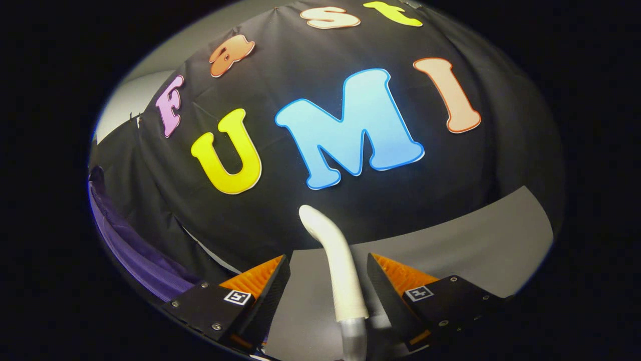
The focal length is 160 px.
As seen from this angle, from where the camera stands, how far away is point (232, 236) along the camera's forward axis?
2.043 ft

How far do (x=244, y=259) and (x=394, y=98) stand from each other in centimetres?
95.2

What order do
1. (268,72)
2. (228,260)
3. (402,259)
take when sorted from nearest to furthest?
(402,259) < (268,72) < (228,260)

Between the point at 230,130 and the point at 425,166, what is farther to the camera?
the point at 230,130

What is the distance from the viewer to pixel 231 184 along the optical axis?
547mm

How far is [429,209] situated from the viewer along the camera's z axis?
45.2cm

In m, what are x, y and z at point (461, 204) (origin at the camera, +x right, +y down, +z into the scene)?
(0.471, 0.069, 0.420)

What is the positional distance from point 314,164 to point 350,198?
0.160 meters

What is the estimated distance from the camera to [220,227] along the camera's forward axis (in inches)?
24.01

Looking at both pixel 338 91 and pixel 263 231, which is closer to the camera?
pixel 338 91

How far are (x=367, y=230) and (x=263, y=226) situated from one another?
39.5cm

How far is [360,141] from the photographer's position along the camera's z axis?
16.28 inches

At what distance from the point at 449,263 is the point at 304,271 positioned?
0.236m

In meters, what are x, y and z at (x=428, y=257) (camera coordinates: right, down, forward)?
(0.148, 0.117, 0.182)

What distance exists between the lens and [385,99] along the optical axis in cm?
34.1

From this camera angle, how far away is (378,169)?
17.07 inches

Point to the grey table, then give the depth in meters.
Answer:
(450, 245), 0.177 meters

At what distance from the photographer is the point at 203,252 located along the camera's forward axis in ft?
2.097
